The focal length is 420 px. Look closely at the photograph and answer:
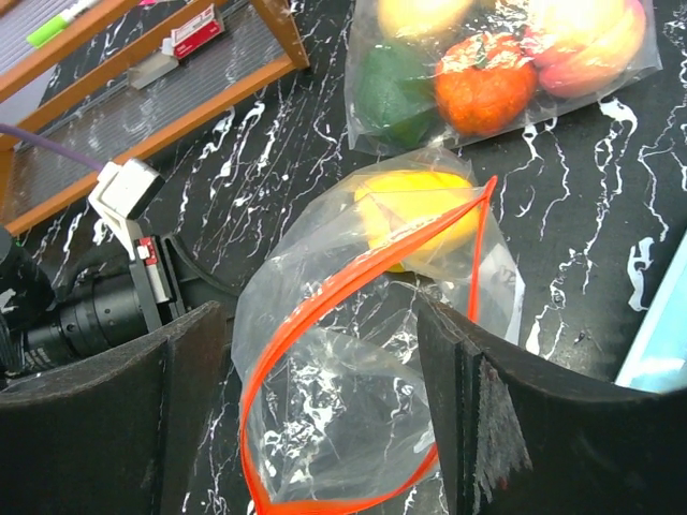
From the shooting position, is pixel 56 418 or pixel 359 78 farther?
pixel 359 78

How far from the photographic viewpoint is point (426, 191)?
28.4 centimetres

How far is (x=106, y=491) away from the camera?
7.3 centimetres

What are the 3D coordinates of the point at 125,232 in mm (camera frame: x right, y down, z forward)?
(-163, -22, 312)

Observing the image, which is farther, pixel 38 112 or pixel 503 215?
pixel 38 112

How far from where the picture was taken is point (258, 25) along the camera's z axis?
50.0cm

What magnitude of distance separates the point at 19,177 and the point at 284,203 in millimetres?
467

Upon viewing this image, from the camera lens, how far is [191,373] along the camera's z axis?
0.12 m

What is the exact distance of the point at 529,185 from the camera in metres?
0.33

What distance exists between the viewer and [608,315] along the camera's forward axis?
284 millimetres

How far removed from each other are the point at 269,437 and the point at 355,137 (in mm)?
261

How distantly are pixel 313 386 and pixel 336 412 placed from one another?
0.094 ft

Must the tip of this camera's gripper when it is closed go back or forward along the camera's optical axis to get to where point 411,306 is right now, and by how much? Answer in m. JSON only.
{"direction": "forward", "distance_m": 0.189}

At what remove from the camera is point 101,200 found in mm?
314

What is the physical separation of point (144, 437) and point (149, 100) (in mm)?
561

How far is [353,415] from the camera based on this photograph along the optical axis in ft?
1.09

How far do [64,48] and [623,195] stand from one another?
18.27 inches

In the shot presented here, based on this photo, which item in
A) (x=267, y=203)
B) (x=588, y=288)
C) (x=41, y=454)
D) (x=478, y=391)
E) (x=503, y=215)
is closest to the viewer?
(x=41, y=454)

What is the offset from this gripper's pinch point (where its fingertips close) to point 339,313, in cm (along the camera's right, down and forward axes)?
(0.4, 2.8, 21.1)

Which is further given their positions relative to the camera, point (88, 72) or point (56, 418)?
point (88, 72)

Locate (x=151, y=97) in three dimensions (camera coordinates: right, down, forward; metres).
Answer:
(-0.251, -0.214, 0.546)

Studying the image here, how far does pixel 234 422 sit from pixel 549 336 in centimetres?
26.7

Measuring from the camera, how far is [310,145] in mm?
424

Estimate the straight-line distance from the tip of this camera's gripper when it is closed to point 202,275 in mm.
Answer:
209

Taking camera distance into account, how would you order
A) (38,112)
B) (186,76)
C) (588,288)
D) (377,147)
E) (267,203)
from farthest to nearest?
(38,112) > (186,76) > (267,203) > (377,147) > (588,288)

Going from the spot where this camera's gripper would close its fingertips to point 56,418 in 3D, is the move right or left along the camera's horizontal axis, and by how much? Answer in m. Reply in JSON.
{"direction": "left", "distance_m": 0.032}

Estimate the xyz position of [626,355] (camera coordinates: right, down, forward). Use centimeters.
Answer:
(18.5, 6.2, 27.4)
